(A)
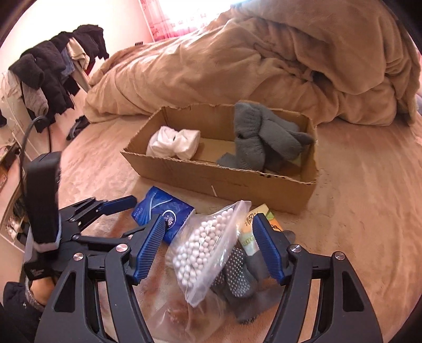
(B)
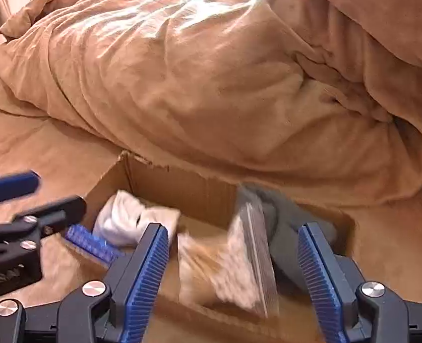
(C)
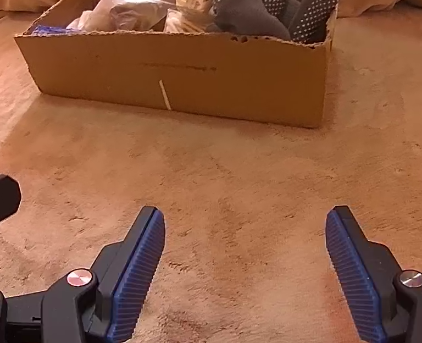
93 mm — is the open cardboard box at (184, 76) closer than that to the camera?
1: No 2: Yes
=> 1: No
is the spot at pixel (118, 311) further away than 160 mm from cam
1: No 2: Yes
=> 1: No
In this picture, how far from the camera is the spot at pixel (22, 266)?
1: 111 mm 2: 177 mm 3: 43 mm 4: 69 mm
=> 2: 177 mm
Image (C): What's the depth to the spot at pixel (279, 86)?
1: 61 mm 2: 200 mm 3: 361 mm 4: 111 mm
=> 2: 200 mm
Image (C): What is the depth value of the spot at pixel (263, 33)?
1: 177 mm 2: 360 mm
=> 1: 177 mm
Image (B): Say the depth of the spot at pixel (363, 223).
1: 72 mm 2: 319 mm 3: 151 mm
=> 2: 319 mm
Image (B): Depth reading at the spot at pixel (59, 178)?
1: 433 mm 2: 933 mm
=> 1: 433 mm
